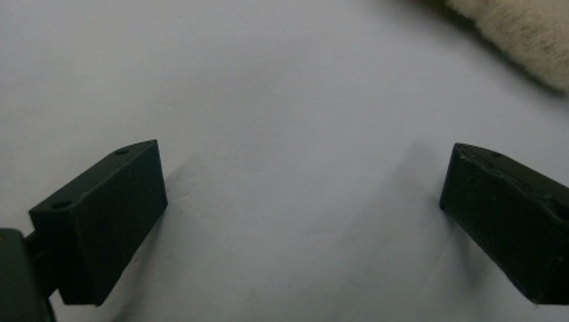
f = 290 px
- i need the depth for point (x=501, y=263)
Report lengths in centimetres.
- About 7cm.
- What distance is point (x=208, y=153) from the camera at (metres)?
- About 0.11m from the camera.
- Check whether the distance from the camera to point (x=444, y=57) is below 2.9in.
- No.
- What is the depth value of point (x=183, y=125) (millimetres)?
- I'd estimate 110mm.
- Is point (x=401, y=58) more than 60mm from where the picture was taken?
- Yes.
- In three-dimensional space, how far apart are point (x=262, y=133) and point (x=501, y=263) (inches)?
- They're about 3in apart.
